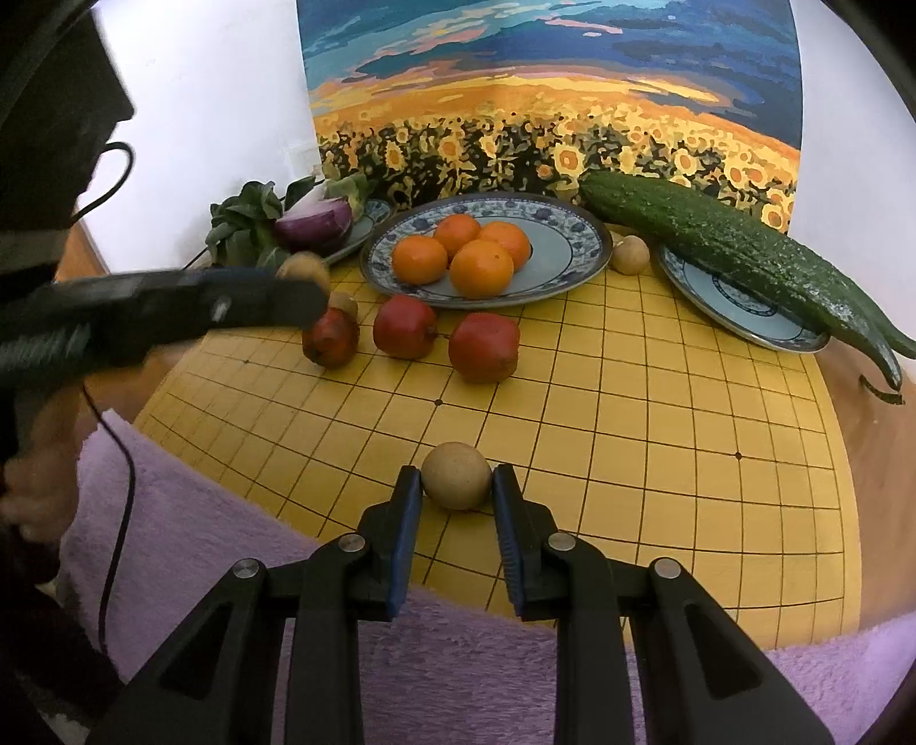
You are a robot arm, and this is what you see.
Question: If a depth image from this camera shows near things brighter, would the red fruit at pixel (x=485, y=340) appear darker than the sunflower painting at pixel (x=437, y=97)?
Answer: no

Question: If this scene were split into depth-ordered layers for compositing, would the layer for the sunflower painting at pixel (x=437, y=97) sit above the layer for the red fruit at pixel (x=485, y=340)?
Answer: no

